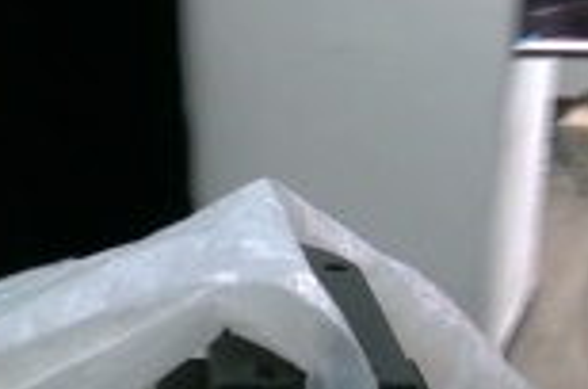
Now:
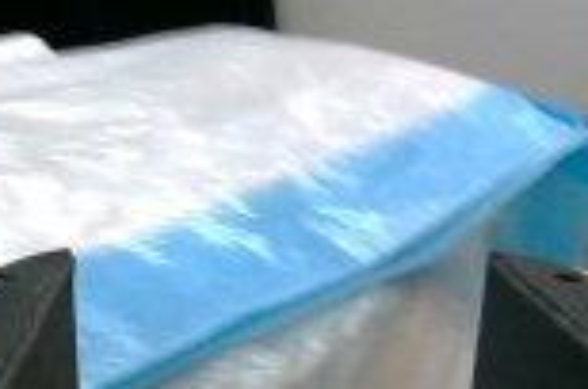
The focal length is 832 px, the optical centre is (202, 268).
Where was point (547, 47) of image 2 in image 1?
[445, 218]
